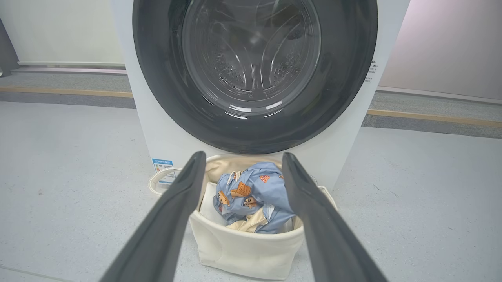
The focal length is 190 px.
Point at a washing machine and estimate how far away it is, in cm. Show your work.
Location: (255, 71)
Opposite edges: (132, 93), (373, 93)
Apparent size = 373 − 132 = 241 px
Physical size ≈ 60.7 cm
Depth = focal length × physical size ÷ apparent size = 190 × 60.7 ÷ 241 = 47.9 cm
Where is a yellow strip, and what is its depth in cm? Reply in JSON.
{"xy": [382, 112], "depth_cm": 118.8}
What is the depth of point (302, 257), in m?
0.542
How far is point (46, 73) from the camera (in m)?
1.462
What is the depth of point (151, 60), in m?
0.416
